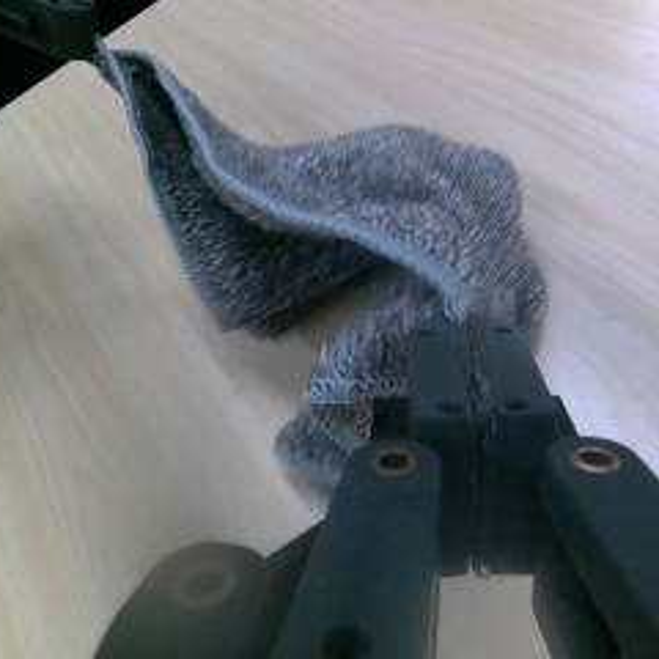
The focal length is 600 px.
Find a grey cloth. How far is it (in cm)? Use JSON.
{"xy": [295, 218], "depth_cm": 18.6}
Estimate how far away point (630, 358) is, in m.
0.227
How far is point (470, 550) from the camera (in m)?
0.083
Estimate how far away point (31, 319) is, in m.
0.338
